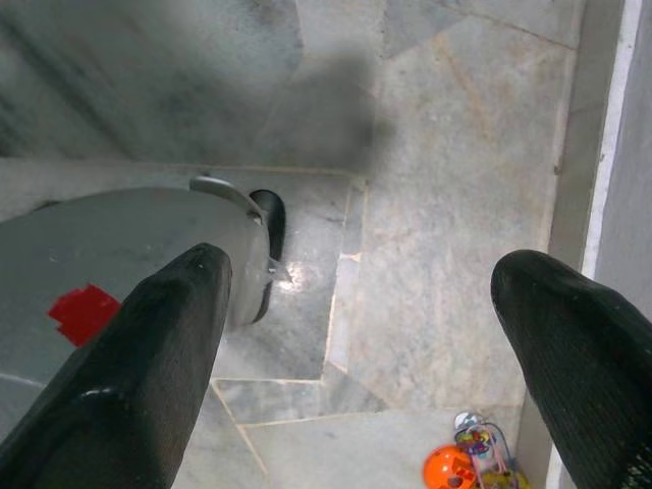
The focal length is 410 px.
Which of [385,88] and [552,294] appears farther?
[385,88]

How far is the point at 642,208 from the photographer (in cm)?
48.8

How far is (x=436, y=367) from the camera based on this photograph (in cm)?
65.5

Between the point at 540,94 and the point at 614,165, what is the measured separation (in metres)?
0.153

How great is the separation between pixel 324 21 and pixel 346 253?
335 mm

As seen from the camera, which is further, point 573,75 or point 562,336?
point 573,75

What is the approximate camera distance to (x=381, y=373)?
65.3cm

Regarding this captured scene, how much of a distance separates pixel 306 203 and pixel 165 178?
20.7 centimetres

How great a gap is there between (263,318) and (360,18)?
1.517 feet

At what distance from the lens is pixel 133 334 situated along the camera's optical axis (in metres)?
0.063

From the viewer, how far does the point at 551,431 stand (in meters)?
0.079

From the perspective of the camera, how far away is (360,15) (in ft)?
1.947

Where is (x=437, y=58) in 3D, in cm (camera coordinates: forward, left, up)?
(60.4, -16.7, 26.3)

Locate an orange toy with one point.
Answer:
[448, 467]

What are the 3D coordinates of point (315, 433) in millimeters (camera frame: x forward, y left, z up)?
(661, 12, -310)

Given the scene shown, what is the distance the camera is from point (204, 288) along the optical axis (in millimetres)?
82

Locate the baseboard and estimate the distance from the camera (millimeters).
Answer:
(600, 152), 548 millimeters

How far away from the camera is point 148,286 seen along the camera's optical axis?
76mm

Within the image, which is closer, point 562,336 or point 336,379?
point 562,336
